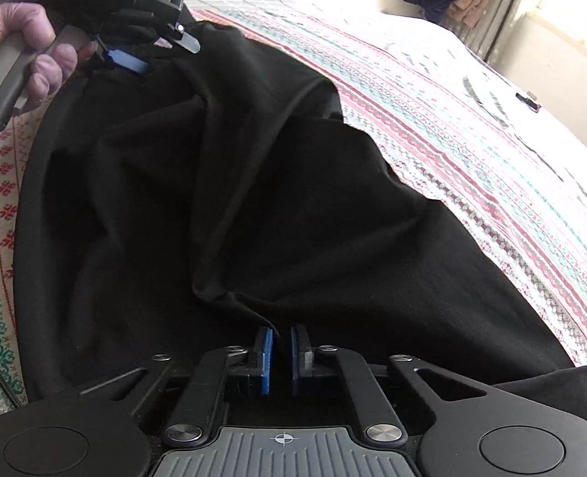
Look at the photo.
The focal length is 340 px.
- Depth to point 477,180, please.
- About 36.3 cm from the camera.
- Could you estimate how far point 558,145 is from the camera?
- Roughly 72.0 cm.
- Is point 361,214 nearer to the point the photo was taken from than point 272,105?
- yes
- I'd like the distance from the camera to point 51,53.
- Roughly 16.4 cm from the viewpoint.
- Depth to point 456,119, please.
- Approximately 49.2 cm.
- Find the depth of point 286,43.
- About 51.8 cm from the camera.
